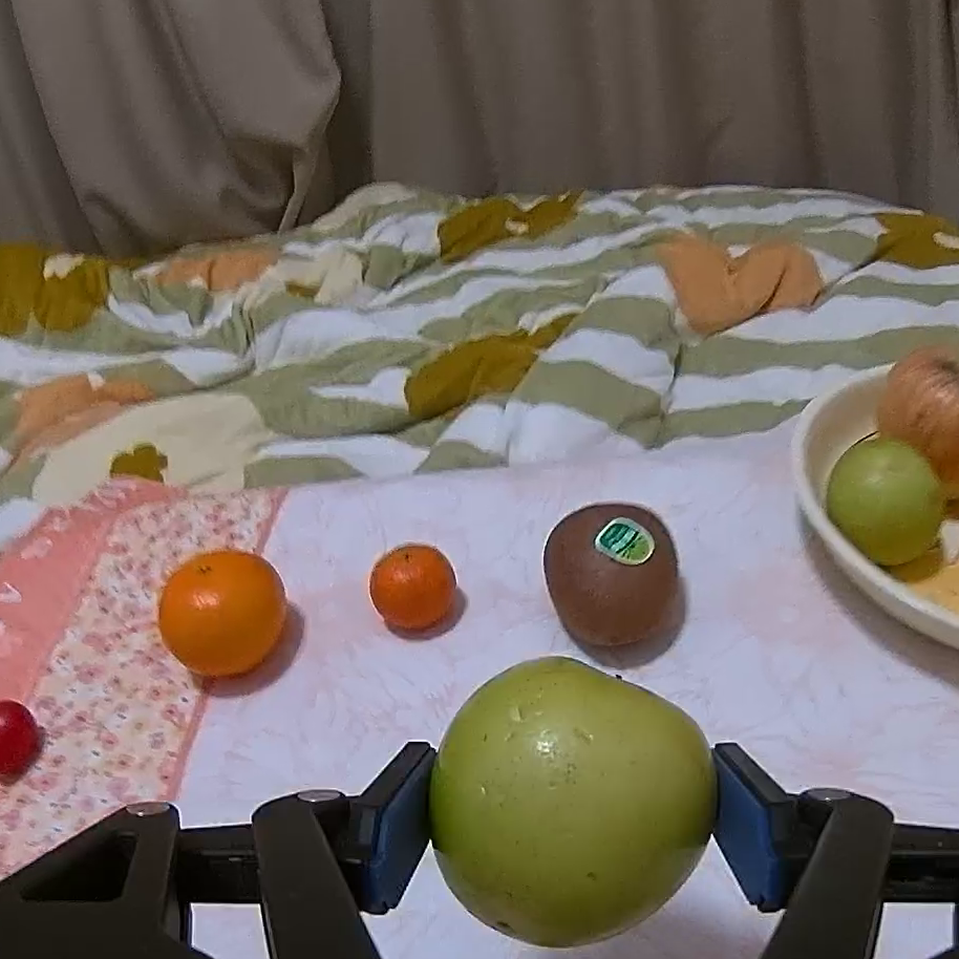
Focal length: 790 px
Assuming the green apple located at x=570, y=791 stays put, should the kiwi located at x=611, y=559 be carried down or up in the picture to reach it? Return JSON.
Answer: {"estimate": "down"}
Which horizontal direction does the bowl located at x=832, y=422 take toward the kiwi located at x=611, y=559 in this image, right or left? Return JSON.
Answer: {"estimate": "left"}
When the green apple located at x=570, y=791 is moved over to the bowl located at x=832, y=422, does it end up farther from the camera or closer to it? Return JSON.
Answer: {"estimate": "farther"}
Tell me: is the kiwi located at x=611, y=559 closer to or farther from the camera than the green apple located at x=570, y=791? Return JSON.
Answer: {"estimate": "farther"}
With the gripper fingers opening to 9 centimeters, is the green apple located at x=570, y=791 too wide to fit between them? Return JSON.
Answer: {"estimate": false}
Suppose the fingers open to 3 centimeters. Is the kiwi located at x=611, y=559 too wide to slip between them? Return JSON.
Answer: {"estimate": true}
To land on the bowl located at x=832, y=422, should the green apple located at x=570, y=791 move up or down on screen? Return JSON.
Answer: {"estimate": "up"}
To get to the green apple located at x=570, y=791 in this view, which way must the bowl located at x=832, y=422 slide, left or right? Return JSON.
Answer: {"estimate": "left"}
